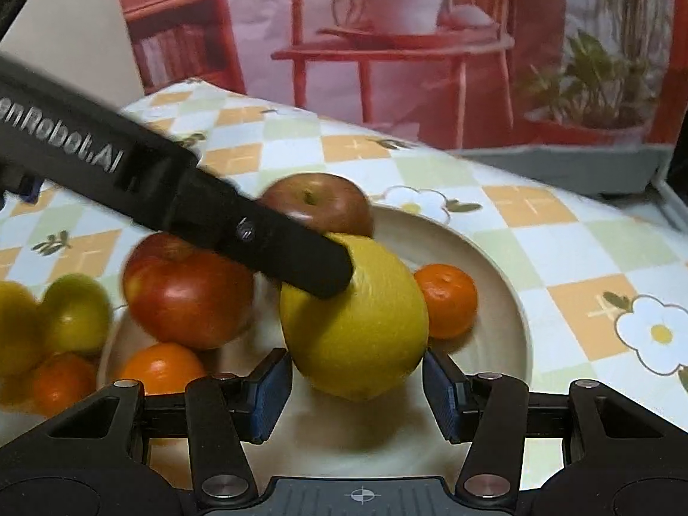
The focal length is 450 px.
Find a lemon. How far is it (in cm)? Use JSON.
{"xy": [355, 344], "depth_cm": 12.7}
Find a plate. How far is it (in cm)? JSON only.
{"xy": [389, 435], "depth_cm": 17.1}
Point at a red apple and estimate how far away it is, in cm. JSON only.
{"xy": [184, 293], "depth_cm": 17.5}
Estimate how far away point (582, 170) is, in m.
0.955
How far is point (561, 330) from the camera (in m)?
0.208
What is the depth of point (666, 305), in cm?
20.9
